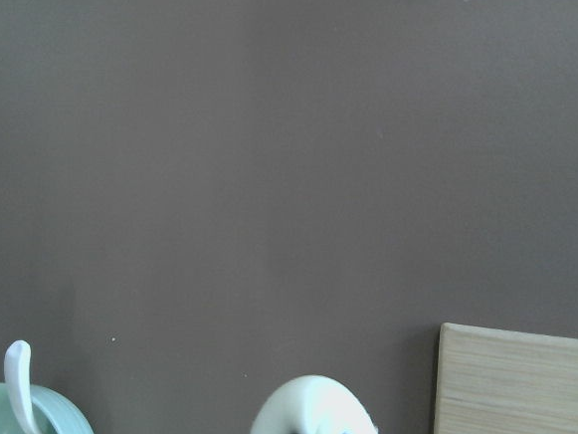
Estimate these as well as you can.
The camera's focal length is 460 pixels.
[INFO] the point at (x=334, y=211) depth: 317 mm.
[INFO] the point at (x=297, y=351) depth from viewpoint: 314 mm.
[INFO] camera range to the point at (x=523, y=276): 280 mm.
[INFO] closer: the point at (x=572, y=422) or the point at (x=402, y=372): The point at (x=572, y=422).
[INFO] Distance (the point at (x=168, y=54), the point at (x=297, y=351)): 252 mm.
